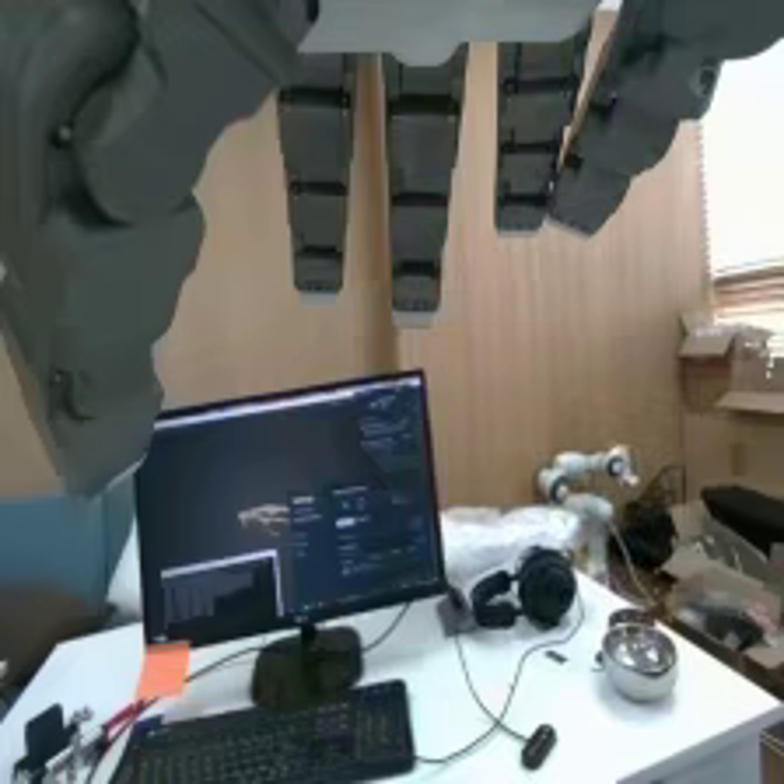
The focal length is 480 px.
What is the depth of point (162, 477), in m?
0.86
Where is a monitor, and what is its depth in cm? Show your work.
Pixel: (292, 509)
Edges: (141, 536), (430, 486)
Apparent size = √((430 - 141)² + (536 - 486)²) = 293 px
Real size ≈ 53.2 cm
Depth = focal length · real size / apparent size = 480 · 53.2 / 293 = 87.2 cm
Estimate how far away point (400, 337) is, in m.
2.50
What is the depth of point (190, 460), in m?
0.87
